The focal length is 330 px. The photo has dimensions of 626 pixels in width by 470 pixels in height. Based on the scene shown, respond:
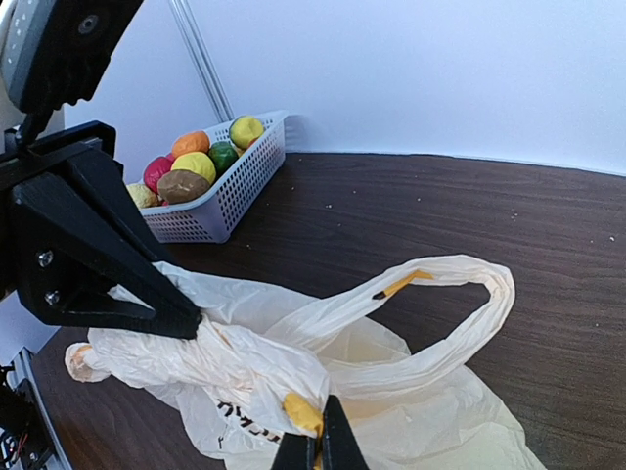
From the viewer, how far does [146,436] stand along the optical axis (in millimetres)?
283

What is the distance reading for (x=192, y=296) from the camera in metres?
0.106

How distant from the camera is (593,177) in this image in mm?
381

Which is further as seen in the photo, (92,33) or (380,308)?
(380,308)

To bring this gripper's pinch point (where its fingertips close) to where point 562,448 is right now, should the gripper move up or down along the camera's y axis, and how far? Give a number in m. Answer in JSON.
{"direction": "down", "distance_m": 0.113}

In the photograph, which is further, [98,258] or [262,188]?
[262,188]

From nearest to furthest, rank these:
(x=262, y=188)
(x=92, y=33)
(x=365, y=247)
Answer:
(x=92, y=33)
(x=365, y=247)
(x=262, y=188)

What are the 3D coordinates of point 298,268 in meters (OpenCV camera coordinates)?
(-0.025, 0.046, 0.430)

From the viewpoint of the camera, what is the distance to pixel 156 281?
9.9cm

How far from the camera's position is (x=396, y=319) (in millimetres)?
325

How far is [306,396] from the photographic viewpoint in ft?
0.277

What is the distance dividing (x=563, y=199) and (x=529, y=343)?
240mm

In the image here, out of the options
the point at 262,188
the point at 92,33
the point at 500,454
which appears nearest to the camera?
the point at 92,33

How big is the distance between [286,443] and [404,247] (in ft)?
1.169

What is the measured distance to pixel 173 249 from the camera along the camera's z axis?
22.25 inches

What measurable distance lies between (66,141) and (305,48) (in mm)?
569

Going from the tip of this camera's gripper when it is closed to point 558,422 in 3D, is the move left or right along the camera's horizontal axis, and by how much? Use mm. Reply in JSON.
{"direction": "right", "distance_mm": 192}

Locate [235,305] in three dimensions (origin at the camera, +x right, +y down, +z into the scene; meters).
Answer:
(-0.029, 0.025, 0.111)

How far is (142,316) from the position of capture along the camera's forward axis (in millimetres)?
105

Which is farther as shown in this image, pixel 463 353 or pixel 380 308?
pixel 380 308

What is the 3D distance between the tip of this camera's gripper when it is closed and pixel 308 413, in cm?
1.5

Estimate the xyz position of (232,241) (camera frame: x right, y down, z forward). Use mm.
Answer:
(-138, 14, 526)

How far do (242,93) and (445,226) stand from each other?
581 millimetres

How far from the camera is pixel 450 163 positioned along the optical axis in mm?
522

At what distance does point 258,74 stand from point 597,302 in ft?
2.397

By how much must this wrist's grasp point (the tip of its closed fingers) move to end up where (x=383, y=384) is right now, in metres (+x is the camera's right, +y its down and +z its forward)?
(0.026, 0.009, 0.037)

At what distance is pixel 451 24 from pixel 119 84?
2.125 ft
